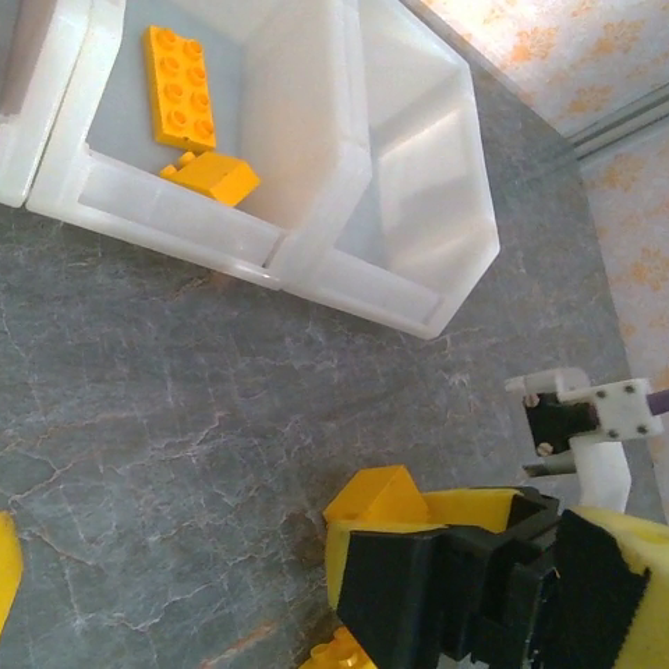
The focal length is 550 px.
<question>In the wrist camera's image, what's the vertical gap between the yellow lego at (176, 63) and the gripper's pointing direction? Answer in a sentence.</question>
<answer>It's 7.6 centimeters up.</answer>
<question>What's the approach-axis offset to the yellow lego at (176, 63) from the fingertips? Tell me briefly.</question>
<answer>Approx. 24.5 centimeters.</answer>
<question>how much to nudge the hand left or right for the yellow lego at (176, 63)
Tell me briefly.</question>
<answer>5.7 centimeters to the left, more or less.</answer>
